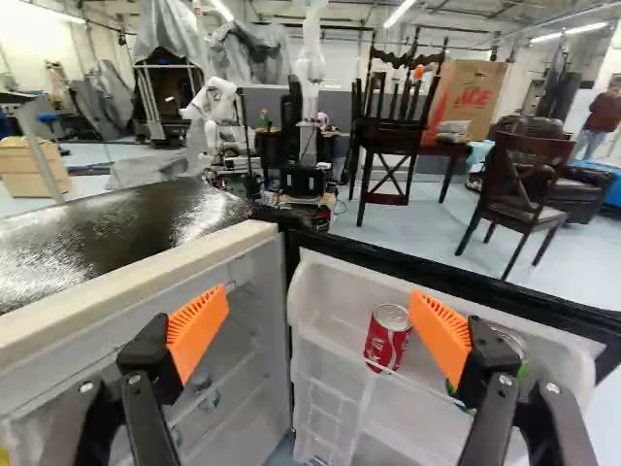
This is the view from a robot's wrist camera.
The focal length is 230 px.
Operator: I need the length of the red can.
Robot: 3.5 in, roughly.
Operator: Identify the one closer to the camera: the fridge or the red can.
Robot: Pretty sure it's the red can.
